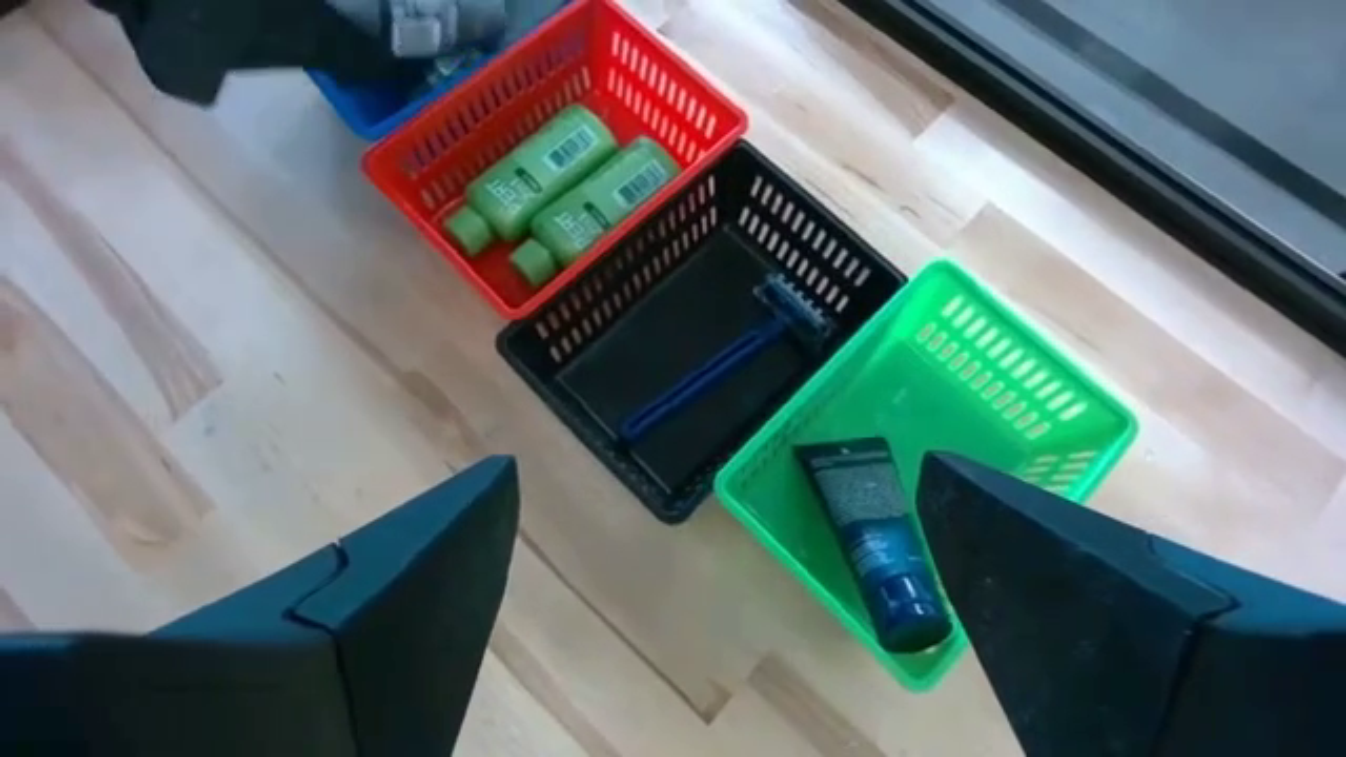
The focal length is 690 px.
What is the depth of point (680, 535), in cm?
32.2
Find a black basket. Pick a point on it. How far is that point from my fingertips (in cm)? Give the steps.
Where the fingertips would meet: at (737, 496), depth ≈ 10.9 cm
Black basket: at (653, 314), depth ≈ 35.3 cm
Ahead = object depth - fingertip depth = 35.3 - 10.9 = 24.4 cm
Right of the fingertips ≈ -2.0 cm
Down from the fingertips ≈ -5.2 cm
Distance = sqrt(ahead^2 + right^2 + down^2) = sqrt(24.4^2 + (-2.0)^2 + (-5.2)^2) = 25.0 cm
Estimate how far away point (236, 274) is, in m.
0.357
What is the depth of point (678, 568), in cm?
31.7
